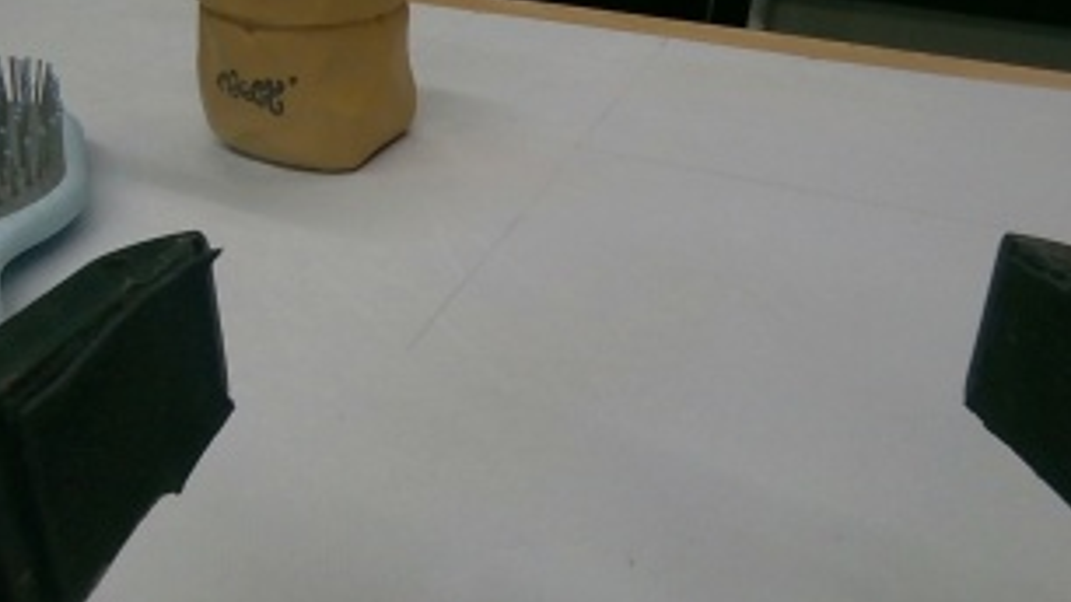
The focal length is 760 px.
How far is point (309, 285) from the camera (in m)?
0.236
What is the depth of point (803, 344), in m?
0.215
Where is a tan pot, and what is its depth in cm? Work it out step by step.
Pixel: (302, 15)
Opposite edges: (201, 49), (407, 49)
Size in pixels = 407 - 201 = 206 px
Real size ≈ 7.7 cm
Distance from the camera = focal length * real size / size in pixels = 760 * 7.7 / 206 = 28.4 cm
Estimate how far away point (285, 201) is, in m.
0.279
